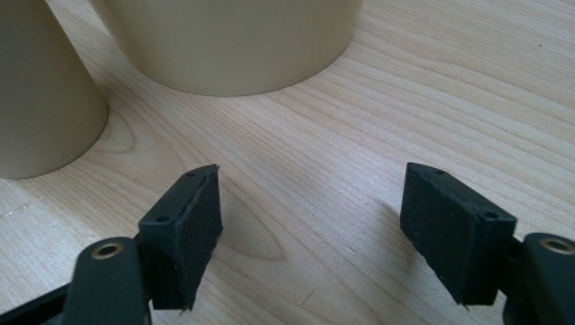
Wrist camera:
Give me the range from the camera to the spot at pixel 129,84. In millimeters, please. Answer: 141 mm
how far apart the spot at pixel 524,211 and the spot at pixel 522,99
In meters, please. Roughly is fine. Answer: 0.06 m
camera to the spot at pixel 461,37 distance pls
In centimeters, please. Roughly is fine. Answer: 16 cm
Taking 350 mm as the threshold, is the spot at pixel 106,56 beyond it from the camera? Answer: no
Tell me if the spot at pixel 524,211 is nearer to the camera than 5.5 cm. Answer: no
